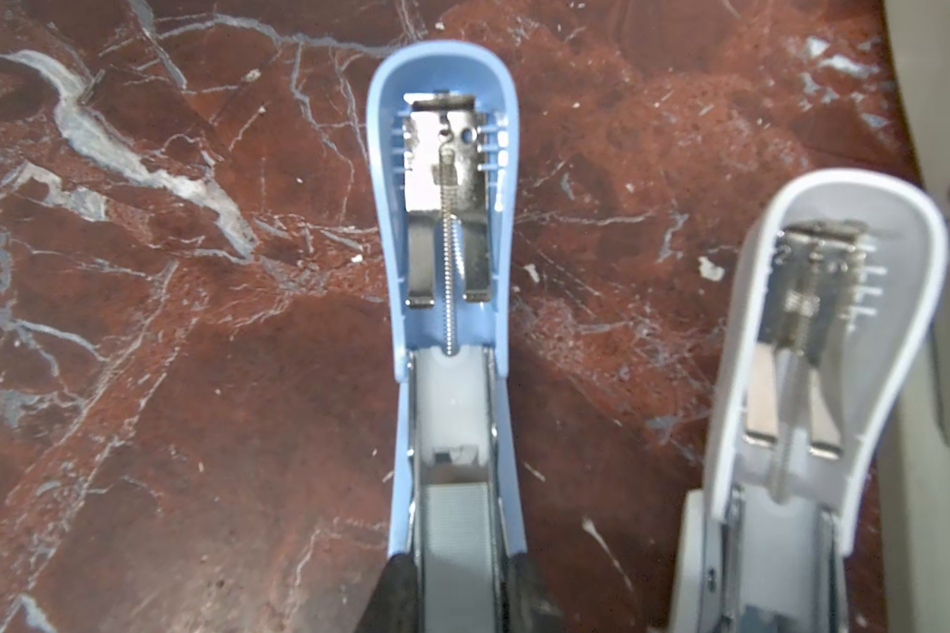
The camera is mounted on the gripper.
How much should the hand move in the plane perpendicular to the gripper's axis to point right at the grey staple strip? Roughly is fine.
0 centimetres right and 1 centimetre up
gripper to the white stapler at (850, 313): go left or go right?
right
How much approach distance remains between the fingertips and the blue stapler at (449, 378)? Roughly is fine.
about 2 centimetres
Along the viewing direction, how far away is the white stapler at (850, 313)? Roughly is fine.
about 9 centimetres
